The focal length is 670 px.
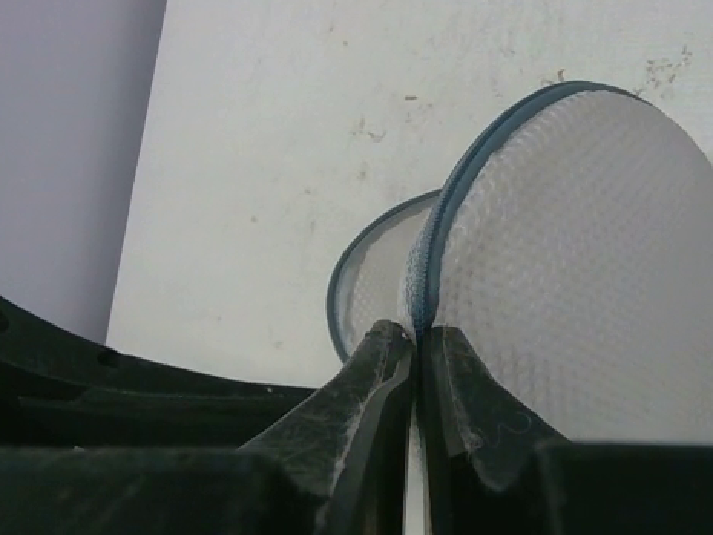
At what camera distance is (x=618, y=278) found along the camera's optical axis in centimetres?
17.6

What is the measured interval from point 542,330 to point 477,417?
0.08 metres

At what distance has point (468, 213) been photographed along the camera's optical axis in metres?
0.15

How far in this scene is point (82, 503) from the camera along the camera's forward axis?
0.03m

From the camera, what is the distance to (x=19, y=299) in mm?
751

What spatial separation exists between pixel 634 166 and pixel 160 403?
149 mm

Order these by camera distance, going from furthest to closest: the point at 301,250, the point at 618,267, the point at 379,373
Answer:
the point at 301,250 > the point at 618,267 > the point at 379,373

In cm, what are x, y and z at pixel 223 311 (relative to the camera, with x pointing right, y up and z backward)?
(-12.1, -4.1, -63.4)

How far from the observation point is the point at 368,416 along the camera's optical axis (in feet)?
0.29

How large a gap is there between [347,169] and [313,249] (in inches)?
2.83

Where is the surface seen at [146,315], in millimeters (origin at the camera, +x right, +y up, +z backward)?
(-216, -49, -724)

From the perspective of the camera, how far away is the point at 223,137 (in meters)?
0.67

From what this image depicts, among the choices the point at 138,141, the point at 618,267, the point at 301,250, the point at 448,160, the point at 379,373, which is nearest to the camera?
the point at 379,373

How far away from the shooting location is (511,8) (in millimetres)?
452

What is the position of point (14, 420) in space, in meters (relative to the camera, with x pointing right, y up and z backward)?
(-0.094, -0.042, -0.196)

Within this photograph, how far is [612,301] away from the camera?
174 millimetres

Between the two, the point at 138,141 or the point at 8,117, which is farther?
the point at 138,141

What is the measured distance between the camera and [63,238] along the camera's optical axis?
77.5 cm

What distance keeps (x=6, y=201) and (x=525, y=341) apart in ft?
2.31

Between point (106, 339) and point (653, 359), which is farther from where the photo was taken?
point (106, 339)

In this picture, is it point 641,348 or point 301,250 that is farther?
point 301,250

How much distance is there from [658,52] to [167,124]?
53.1cm
